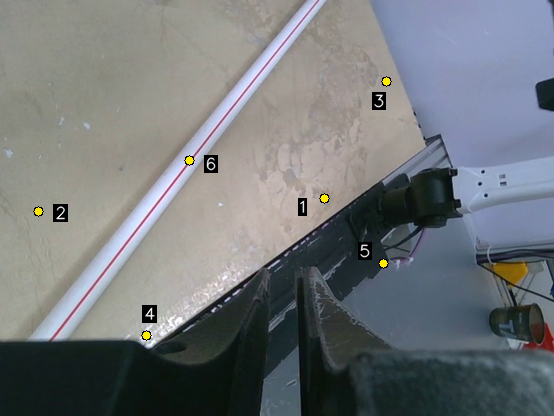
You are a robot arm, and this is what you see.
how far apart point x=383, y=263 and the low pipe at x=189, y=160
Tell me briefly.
A string stretched from point x=383, y=263 to the low pipe at x=189, y=160 would measure 36.7 cm.

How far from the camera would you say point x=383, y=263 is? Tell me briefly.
Seen from the camera, point x=383, y=263 lies at a depth of 62.2 cm.

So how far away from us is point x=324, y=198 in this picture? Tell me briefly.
Point x=324, y=198 sits 57.6 cm from the camera.

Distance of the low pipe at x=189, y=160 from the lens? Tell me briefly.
The low pipe at x=189, y=160 appears at a camera distance of 44.2 cm.

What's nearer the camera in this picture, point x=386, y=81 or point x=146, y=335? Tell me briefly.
In the depth comparison of point x=386, y=81 and point x=146, y=335, the closer one is point x=146, y=335.

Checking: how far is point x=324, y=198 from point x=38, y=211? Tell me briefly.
The 3D distance between point x=324, y=198 and point x=38, y=211 comes to 36.5 cm.

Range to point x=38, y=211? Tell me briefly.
Seen from the camera, point x=38, y=211 lies at a depth of 35.3 cm.

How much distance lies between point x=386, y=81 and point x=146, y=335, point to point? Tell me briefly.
The actual distance between point x=386, y=81 and point x=146, y=335 is close to 62.9 cm.

